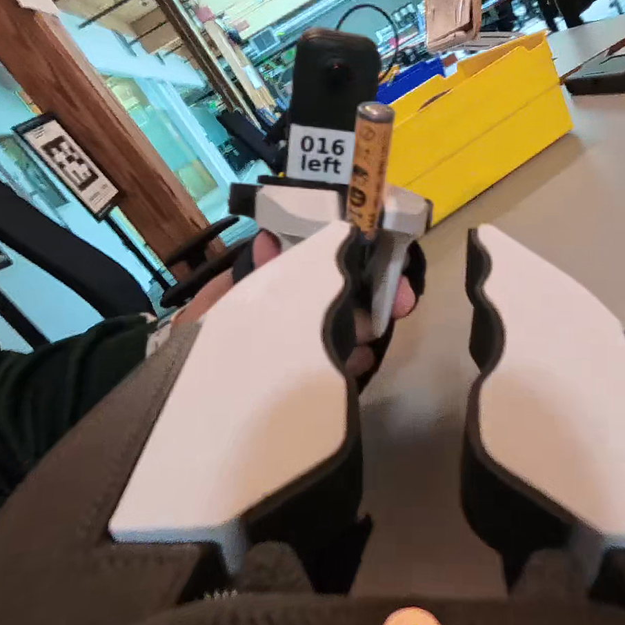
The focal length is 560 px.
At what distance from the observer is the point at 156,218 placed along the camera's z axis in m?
1.935

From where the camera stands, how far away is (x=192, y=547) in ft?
0.225

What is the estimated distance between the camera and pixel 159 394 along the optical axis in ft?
0.288

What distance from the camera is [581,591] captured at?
58 millimetres

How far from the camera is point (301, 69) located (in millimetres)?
283

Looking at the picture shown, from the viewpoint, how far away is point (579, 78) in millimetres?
587

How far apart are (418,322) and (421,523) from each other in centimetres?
17.1

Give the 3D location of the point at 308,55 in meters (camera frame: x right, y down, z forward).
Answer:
(0.001, -0.133, 0.280)

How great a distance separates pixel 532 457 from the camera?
7.1cm

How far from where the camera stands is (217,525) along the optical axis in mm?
70

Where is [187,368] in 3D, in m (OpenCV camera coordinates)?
(-0.018, 0.008, 0.092)
